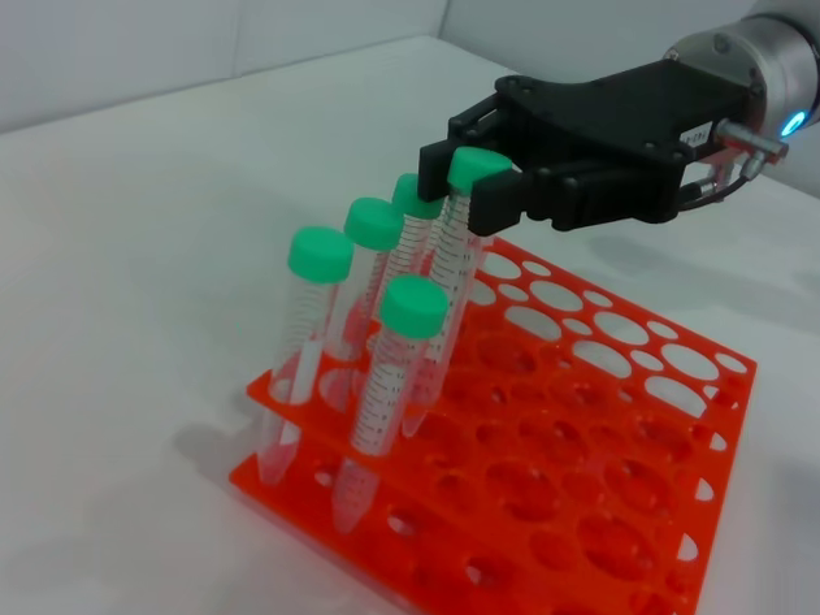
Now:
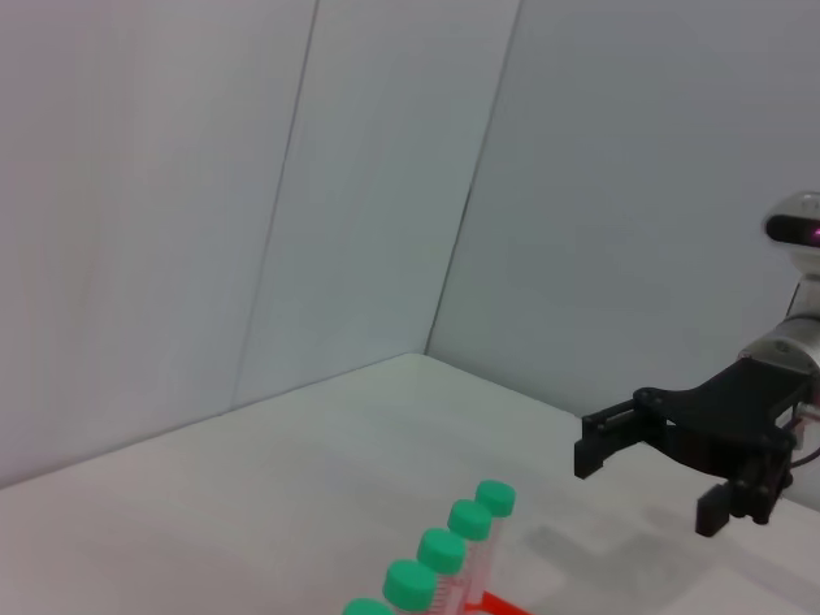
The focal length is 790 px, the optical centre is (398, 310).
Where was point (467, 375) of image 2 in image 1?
[482, 60]
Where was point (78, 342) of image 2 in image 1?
out of view
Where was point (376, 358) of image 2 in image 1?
[385, 37]
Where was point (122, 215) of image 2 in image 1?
out of view
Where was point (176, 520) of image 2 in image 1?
[181, 176]
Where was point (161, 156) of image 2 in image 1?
out of view
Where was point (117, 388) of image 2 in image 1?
[107, 38]
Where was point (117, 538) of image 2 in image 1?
[123, 188]
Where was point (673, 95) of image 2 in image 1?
out of view
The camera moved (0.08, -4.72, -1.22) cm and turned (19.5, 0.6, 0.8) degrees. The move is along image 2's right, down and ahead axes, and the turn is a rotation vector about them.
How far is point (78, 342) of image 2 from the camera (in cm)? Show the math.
In image 1: out of view, so can't triangulate
Depth by eye ≈ 53.3 cm
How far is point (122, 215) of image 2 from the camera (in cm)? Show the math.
In image 1: out of view, so can't triangulate
Depth by eye ≈ 52.7 cm
